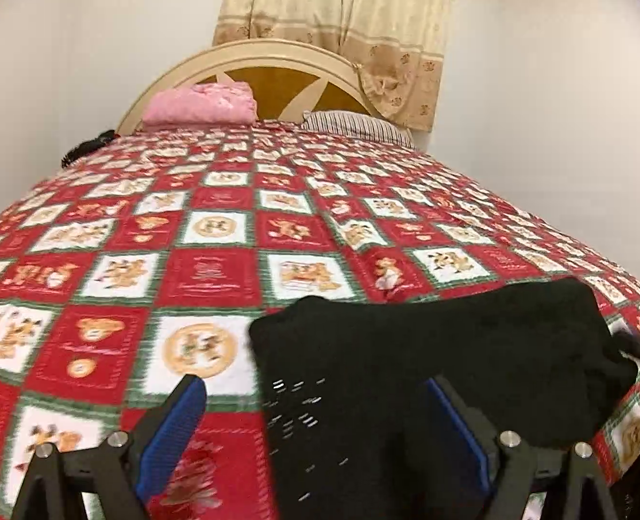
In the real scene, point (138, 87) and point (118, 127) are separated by 27.5 cm, point to point.
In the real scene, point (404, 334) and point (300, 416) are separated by 7.9 cm, point to point.
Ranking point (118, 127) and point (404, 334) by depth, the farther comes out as point (118, 127).
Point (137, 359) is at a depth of 16.2 cm.
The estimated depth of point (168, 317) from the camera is 20.2 cm.
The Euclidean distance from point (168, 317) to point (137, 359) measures 4.6 cm.
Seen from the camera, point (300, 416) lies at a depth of 12.6 cm.
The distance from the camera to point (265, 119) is 158.3 cm.
